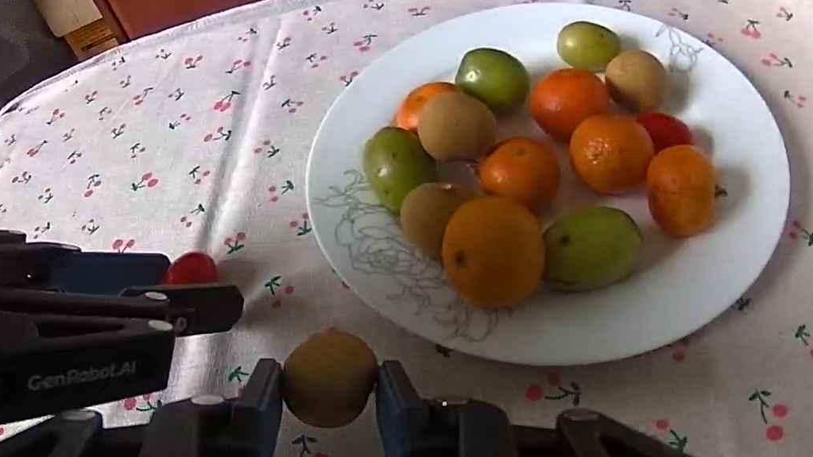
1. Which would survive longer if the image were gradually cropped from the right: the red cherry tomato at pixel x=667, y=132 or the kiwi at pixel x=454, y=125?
The kiwi.
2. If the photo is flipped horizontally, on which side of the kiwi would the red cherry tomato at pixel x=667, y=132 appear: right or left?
Left.
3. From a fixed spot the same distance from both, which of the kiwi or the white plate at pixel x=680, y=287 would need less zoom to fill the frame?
The white plate.
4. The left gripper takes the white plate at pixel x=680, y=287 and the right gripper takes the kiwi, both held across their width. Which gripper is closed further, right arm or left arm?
Right arm.
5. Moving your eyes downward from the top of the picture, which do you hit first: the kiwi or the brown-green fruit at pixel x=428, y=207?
The kiwi.
